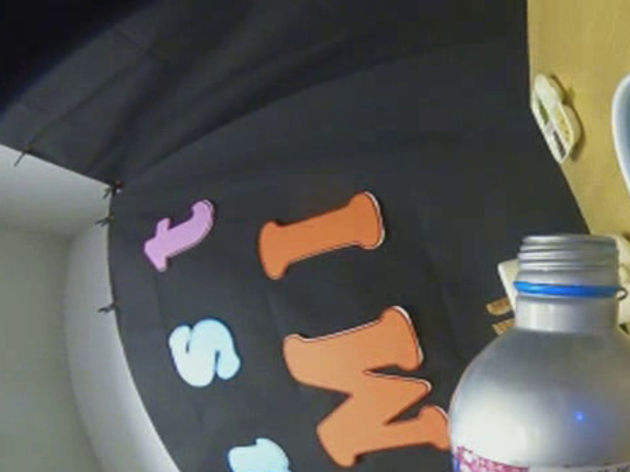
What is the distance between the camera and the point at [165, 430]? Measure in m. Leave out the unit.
1.05
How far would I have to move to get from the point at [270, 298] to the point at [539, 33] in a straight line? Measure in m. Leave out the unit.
0.71
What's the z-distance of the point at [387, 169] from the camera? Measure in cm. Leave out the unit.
84
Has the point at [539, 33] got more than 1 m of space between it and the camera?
No
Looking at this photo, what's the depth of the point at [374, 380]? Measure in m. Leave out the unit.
0.81
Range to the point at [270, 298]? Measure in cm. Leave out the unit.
91
